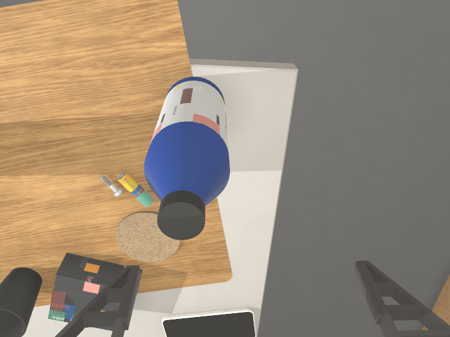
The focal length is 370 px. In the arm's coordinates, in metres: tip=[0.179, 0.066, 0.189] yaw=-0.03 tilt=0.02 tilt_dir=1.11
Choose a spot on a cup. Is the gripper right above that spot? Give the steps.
Cup: pixel (18, 301)
Spot straight below the gripper: (226, 76)
Error right in the image: about -0.270 m
Error up in the image: about -0.269 m
Image right, in the arm's axes = (cos(yaw), sin(yaw)) = (cos(-0.03), sin(-0.03)) = (1.000, -0.030)
Image up, in the arm's axes = (-sin(yaw), cos(yaw)) = (0.030, 1.000)
Move = error right * image right + error up * image up = -0.270 * (1.000, -0.030) + (-0.269) * (0.030, 1.000) = (-0.278, -0.261) m
New position = tip + move = (0.179, 0.066) + (-0.278, -0.261) = (-0.099, -0.195) m
Distance to move = sqrt((-0.278)^2 + (-0.261)^2) = 0.381 m
Lined up (within 0.02 m)? 0.381 >= 0.02, so no
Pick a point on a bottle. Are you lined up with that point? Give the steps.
Bottle: pixel (188, 156)
Spot straight below the gripper: (226, 76)
Error right in the image: about -0.032 m
Error up in the image: about -0.009 m
Image right, in the arm's axes = (cos(yaw), sin(yaw)) = (cos(-0.03), sin(-0.03)) = (1.000, -0.030)
Image up, in the arm's axes = (-sin(yaw), cos(yaw)) = (0.030, 1.000)
Move = error right * image right + error up * image up = -0.032 * (1.000, -0.030) + (-0.009) * (0.030, 1.000) = (-0.032, -0.008) m
New position = tip + move = (0.179, 0.066) + (-0.032, -0.008) = (0.147, 0.058) m
Distance to move = sqrt((-0.032)^2 + (-0.008)^2) = 0.033 m
Lined up (within 0.02 m)? 0.033 >= 0.02, so no
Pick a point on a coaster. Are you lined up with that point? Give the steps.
Coaster: pixel (144, 238)
Spot straight below the gripper: (226, 76)
Error right in the image: about -0.112 m
Error up in the image: about -0.216 m
Image right, in the arm's axes = (cos(yaw), sin(yaw)) = (cos(-0.03), sin(-0.03)) = (1.000, -0.030)
Image up, in the arm's axes = (-sin(yaw), cos(yaw)) = (0.030, 1.000)
Move = error right * image right + error up * image up = -0.112 * (1.000, -0.030) + (-0.216) * (0.030, 1.000) = (-0.118, -0.213) m
New position = tip + move = (0.179, 0.066) + (-0.118, -0.213) = (0.061, -0.147) m
Distance to move = sqrt((-0.118)^2 + (-0.213)^2) = 0.244 m
Lined up (within 0.02 m)? 0.244 >= 0.02, so no
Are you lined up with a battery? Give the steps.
Battery: pixel (135, 189)
Spot straight below the gripper: (226, 76)
Error right in the image: about -0.111 m
Error up in the image: about -0.132 m
Image right, in the arm's axes = (cos(yaw), sin(yaw)) = (cos(-0.03), sin(-0.03)) = (1.000, -0.030)
Image up, in the arm's axes = (-sin(yaw), cos(yaw)) = (0.030, 1.000)
Move = error right * image right + error up * image up = -0.111 * (1.000, -0.030) + (-0.132) * (0.030, 1.000) = (-0.115, -0.129) m
New position = tip + move = (0.179, 0.066) + (-0.115, -0.129) = (0.064, -0.063) m
Distance to move = sqrt((-0.115)^2 + (-0.129)^2) = 0.173 m
Lined up (within 0.02 m)? 0.173 >= 0.02, so no
